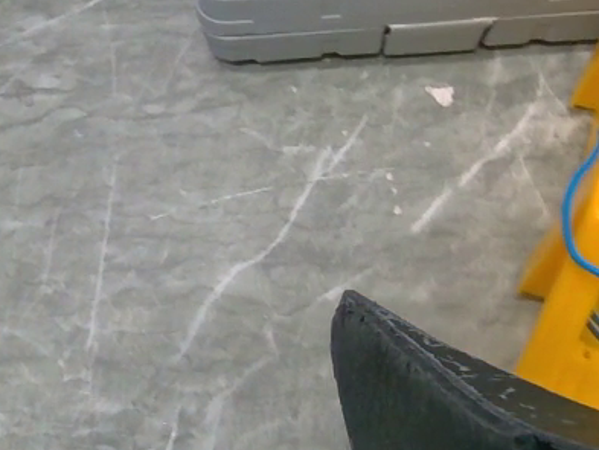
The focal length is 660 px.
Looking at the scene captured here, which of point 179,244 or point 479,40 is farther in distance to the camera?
point 479,40

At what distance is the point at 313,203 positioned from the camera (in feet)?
0.89

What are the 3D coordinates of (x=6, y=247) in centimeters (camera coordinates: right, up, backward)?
(-12.1, -1.0, -25.7)

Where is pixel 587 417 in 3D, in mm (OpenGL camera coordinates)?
(34, -23, -88)

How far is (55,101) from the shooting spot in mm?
295

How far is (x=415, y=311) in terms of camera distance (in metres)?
0.25

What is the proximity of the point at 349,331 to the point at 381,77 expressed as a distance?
0.19 meters

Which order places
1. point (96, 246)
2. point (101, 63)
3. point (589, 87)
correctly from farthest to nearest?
point (101, 63) → point (589, 87) → point (96, 246)

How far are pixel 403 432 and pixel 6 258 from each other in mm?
201

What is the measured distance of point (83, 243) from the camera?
259 mm

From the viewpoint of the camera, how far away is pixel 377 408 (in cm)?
12.1

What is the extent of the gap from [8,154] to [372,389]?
0.724ft

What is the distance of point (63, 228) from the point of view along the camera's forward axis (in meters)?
0.26

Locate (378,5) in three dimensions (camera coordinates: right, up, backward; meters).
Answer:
(0.031, 0.088, -0.276)

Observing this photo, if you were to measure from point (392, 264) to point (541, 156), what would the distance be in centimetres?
7.8

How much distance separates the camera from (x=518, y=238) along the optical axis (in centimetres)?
26.7

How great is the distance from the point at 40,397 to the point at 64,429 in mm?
16

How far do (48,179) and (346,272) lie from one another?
13.3cm

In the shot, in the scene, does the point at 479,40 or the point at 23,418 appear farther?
the point at 479,40

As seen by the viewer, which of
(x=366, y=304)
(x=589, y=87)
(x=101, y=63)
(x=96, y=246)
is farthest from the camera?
(x=101, y=63)

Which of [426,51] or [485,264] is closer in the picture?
[485,264]

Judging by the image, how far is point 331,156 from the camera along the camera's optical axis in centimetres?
28.3

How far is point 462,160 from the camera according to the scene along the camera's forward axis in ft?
0.93
